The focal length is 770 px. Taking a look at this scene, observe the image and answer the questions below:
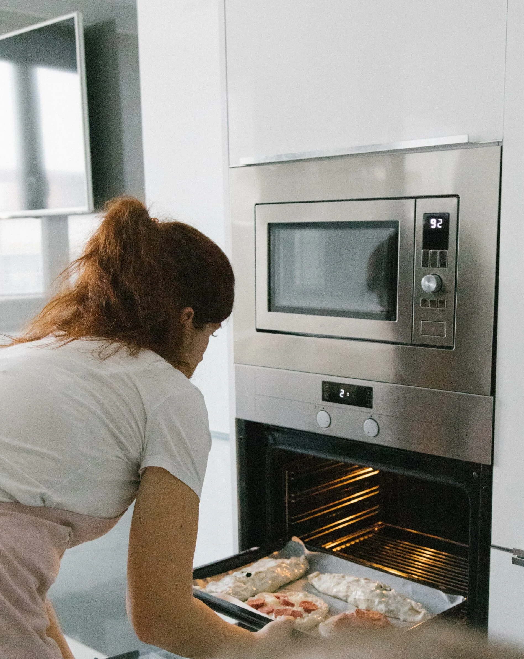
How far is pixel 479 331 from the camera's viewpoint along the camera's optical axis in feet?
4.41

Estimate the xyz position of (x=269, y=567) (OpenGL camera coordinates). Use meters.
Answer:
(0.02, -0.51, -1.65)

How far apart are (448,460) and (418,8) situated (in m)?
0.82

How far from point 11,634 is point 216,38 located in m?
1.57

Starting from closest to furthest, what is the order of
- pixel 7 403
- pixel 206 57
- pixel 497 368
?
1. pixel 7 403
2. pixel 497 368
3. pixel 206 57

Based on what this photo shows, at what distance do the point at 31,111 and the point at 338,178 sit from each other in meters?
1.65

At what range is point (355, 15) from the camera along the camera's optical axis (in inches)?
57.2

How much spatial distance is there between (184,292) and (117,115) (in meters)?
1.42

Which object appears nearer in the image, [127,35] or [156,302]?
[156,302]

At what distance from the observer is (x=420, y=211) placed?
140cm

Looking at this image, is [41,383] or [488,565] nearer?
[41,383]

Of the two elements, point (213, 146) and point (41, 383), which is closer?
point (41, 383)

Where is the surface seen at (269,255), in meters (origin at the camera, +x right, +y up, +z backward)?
(0.02, 0.16, -1.66)

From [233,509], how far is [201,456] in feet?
2.17

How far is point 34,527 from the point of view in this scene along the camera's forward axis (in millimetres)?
1116

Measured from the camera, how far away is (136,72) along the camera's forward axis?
2.39m

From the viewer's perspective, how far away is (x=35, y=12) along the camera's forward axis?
2.72 meters

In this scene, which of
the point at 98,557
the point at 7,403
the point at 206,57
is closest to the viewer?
the point at 7,403

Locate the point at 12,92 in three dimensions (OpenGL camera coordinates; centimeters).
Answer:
(-91, 87, -282)

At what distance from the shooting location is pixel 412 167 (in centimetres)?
140

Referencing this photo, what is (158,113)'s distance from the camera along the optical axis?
2.30m

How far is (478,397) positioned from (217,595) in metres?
0.65

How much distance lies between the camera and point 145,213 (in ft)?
4.25
